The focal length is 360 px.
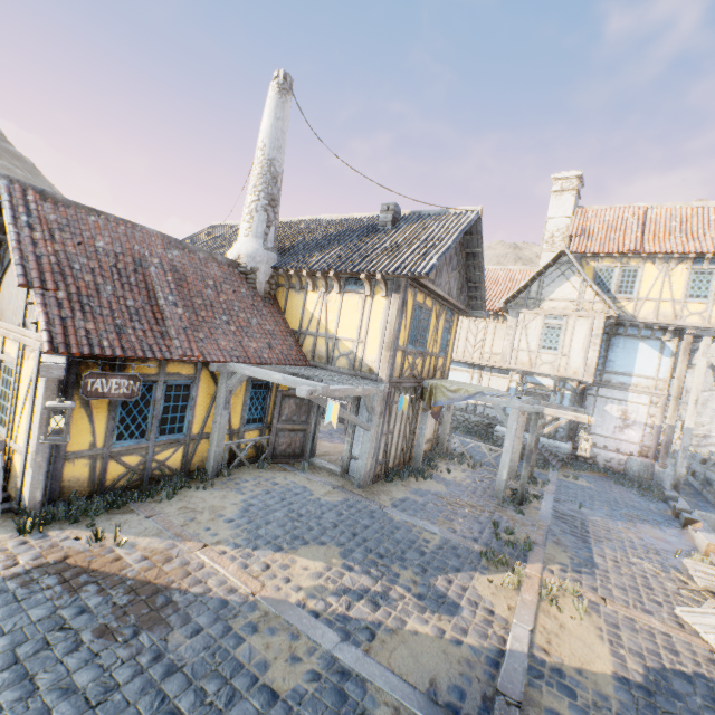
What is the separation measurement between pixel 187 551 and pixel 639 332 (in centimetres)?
1908

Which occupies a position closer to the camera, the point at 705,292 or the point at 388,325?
the point at 388,325

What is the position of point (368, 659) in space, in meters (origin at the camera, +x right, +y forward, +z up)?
(0.13, 4.46, -3.77)

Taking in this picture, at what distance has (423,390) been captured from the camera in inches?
478

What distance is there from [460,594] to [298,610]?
2777 mm

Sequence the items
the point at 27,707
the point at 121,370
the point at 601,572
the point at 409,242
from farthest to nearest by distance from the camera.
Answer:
the point at 409,242 → the point at 601,572 → the point at 121,370 → the point at 27,707

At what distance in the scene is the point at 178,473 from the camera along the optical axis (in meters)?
8.28

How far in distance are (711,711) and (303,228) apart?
49.8 ft

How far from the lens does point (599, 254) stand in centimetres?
1656

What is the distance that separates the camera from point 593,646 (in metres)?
5.36

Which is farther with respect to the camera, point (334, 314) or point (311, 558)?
point (334, 314)

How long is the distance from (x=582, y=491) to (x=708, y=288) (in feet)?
32.9

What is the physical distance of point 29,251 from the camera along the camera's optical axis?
618 cm

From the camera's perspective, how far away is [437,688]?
4.24 metres

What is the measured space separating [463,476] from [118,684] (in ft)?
34.9

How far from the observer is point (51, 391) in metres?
5.63

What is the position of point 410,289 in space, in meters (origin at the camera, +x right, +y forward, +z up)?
(1.52, 10.27, 1.94)

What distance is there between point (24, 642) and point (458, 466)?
1214cm

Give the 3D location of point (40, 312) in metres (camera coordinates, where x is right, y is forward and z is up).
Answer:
(-5.14, 5.80, 0.73)

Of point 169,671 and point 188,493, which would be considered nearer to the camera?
point 169,671

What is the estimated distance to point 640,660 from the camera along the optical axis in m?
5.23

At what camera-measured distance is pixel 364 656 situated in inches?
177

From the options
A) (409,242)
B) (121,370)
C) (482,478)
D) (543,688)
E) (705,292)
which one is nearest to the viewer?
(543,688)
